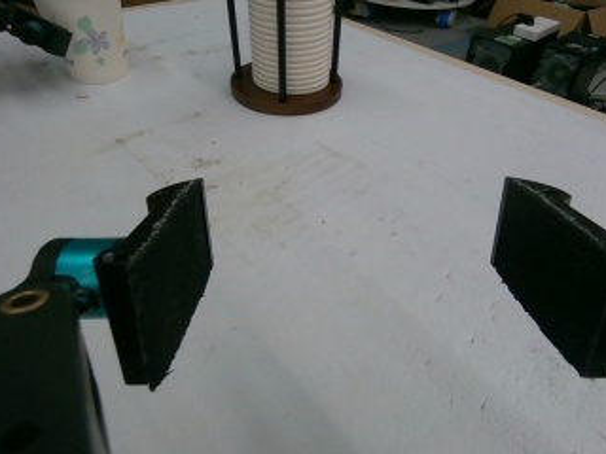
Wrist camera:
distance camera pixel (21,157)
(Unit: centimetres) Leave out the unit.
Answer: 30.5
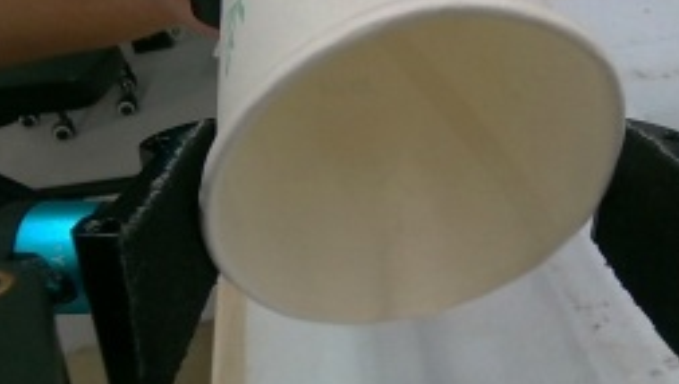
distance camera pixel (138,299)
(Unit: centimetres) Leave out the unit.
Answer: 7.4
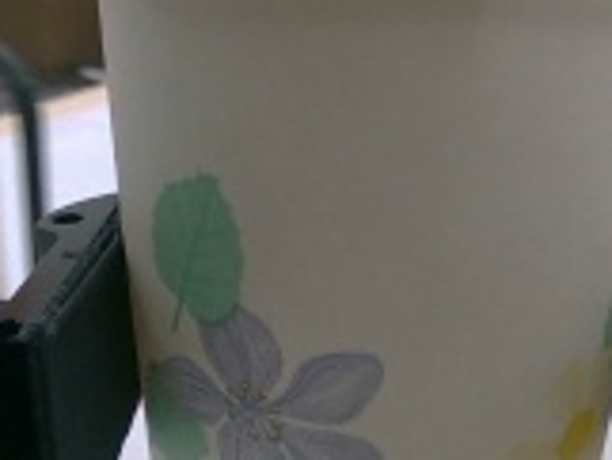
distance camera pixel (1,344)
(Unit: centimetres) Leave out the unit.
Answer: 7.1
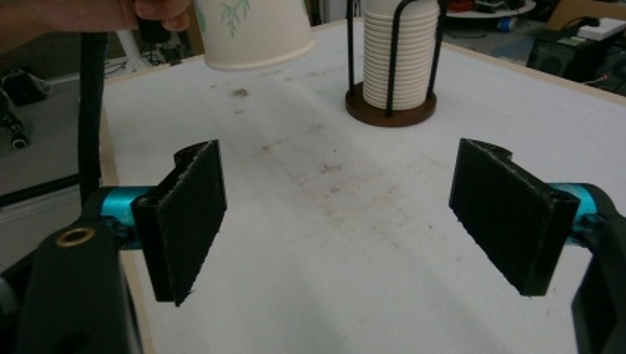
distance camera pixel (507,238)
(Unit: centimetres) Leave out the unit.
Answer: 8.5
